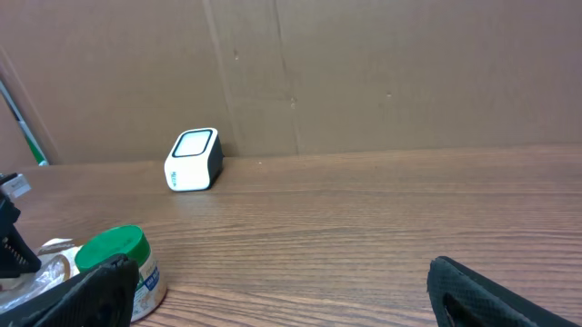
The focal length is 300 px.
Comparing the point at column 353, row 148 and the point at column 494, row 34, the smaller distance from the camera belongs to the point at column 494, row 34.
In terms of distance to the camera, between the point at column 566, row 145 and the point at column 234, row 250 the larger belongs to the point at column 566, row 145.
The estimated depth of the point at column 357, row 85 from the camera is 575 mm.
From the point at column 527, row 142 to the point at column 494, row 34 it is 214 mm.
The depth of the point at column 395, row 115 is 583 mm.
